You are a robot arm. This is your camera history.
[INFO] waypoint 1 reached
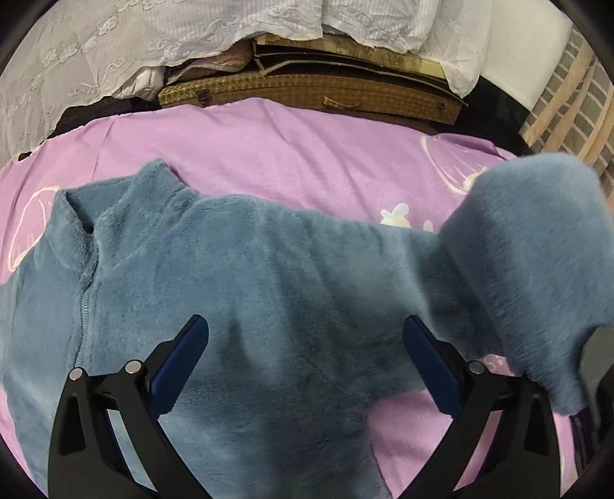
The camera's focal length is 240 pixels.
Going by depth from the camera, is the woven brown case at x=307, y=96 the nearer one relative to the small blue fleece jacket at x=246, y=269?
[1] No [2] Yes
1
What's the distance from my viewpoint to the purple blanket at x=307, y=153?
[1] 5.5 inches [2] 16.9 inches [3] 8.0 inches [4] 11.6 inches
3
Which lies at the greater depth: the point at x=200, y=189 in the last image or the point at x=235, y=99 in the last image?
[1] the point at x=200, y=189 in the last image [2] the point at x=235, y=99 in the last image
2
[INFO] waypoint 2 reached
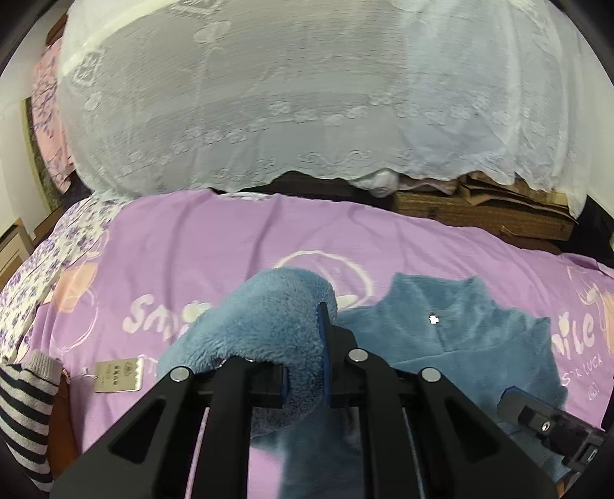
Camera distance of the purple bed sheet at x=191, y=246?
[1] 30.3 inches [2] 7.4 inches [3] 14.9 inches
3
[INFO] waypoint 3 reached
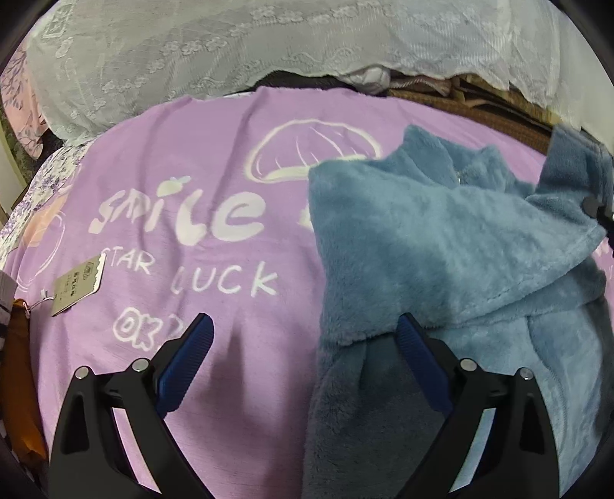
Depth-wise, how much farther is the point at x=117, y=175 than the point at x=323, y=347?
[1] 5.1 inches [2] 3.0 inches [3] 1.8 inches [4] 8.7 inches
1
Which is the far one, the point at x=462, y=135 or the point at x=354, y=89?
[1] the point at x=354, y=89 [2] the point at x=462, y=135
1
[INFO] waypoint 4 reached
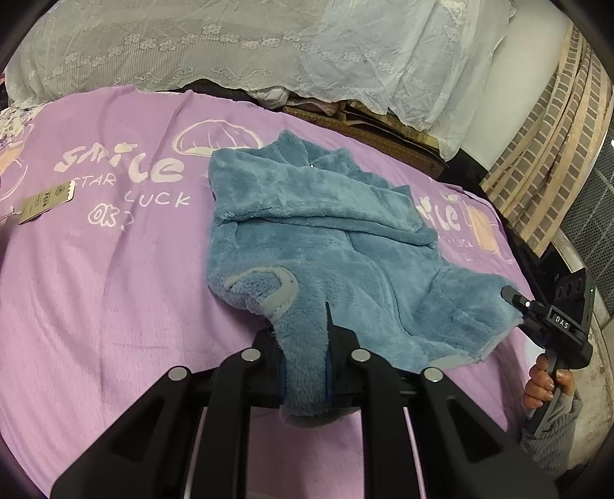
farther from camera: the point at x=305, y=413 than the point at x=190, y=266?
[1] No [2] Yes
1
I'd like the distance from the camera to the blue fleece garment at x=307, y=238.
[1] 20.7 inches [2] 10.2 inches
2
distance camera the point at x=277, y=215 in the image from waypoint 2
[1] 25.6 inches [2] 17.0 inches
2
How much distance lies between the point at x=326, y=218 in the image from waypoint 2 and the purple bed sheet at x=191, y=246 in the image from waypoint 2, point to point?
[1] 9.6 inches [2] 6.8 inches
1
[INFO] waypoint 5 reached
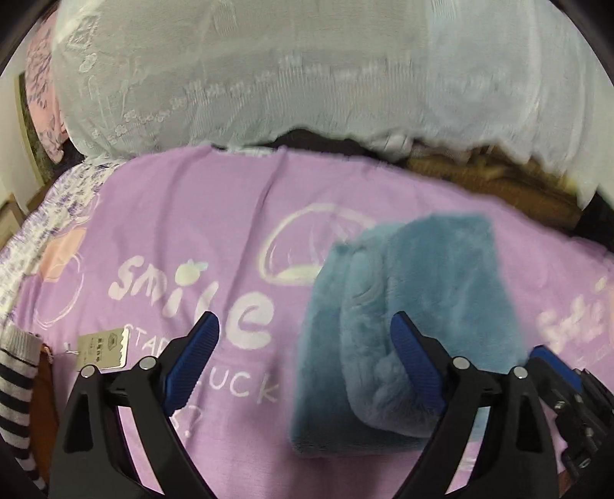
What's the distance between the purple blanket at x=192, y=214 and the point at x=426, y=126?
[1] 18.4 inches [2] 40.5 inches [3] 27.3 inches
1
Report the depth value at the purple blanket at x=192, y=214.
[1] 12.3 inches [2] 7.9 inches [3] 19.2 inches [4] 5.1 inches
1
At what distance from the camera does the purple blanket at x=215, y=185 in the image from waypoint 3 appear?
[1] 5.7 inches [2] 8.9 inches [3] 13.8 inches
2
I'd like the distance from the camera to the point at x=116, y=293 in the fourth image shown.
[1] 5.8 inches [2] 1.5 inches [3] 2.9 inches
1
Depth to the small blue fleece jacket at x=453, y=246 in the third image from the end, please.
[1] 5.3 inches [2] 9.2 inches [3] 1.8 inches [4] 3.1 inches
1
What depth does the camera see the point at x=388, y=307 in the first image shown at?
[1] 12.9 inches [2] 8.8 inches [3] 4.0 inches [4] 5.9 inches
4
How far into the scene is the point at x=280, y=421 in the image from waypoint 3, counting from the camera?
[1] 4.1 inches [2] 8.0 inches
1
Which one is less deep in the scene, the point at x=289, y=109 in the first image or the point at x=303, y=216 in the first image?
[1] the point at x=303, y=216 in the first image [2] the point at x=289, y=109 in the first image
1
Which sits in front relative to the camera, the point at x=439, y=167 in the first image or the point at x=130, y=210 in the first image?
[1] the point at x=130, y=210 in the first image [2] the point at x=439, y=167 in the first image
1
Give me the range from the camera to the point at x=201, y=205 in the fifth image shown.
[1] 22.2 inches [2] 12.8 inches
2
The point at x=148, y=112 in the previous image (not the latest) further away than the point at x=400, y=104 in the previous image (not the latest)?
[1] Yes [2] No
2
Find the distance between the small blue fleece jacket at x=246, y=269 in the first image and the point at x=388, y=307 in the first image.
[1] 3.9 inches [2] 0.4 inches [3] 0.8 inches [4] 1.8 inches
1
